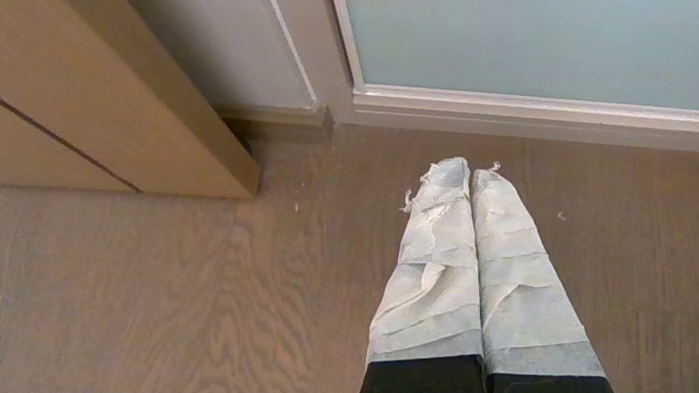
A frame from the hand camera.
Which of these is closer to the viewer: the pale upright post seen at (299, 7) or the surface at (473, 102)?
the pale upright post seen at (299, 7)
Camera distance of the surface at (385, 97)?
733 millimeters
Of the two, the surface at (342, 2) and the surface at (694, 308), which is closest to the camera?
the surface at (342, 2)
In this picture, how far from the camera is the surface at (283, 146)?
796 millimeters
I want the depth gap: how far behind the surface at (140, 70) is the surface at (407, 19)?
114 millimeters
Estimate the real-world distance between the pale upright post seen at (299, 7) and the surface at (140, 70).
171 millimeters
